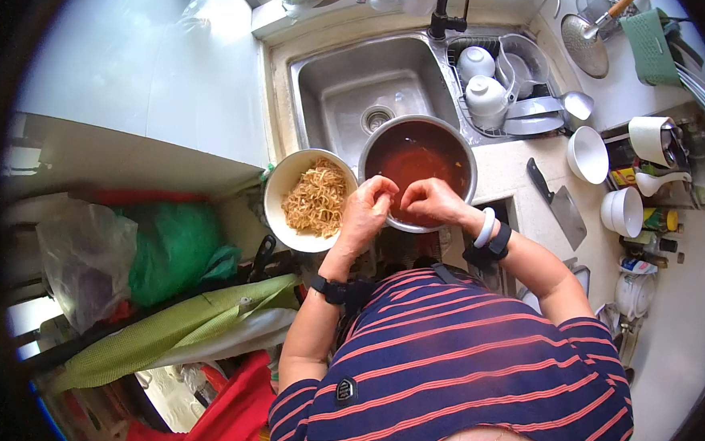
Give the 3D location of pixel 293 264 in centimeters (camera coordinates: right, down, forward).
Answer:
(-16.6, 12.2, 66.8)

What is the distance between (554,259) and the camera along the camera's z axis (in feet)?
0.95

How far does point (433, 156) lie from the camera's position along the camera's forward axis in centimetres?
49.3

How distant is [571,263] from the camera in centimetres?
43.6

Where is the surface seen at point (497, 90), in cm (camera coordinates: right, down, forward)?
(36.2, -33.5, 48.0)

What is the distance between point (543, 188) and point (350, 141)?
0.57m

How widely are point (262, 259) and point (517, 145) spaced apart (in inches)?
26.88

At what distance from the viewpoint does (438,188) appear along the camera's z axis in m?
0.39

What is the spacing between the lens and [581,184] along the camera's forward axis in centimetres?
42.2

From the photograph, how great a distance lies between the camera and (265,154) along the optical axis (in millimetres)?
514

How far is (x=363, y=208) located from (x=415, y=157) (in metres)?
0.21

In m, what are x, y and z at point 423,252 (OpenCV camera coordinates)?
(0.359, 0.163, 1.214)

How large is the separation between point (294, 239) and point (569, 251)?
68.9 cm

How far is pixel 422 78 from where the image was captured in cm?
65.7

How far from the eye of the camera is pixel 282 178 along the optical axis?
507 mm

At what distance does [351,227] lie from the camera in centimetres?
36.2
